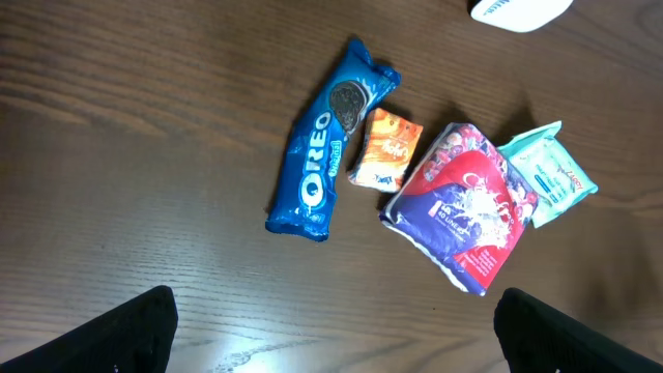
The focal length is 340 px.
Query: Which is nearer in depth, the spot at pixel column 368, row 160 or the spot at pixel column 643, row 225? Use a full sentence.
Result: Between the spot at pixel column 368, row 160 and the spot at pixel column 643, row 225, the one closer to the camera is the spot at pixel column 368, row 160.
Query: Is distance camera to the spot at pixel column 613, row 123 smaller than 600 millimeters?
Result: yes
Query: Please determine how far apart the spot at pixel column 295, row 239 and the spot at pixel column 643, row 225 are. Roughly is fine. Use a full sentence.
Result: The distance of the spot at pixel column 295, row 239 from the spot at pixel column 643, row 225 is about 495 millimeters.
